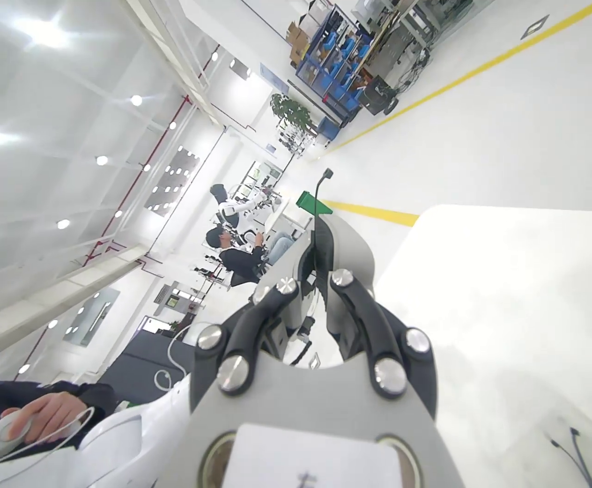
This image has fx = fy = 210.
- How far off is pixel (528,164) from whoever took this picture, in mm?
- 1055 mm
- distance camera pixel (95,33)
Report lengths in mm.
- 3334 mm
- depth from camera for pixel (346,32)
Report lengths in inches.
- 141.8 in
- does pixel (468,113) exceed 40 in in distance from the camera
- yes
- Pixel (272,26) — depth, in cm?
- 380.9 cm
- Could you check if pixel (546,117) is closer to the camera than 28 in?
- no
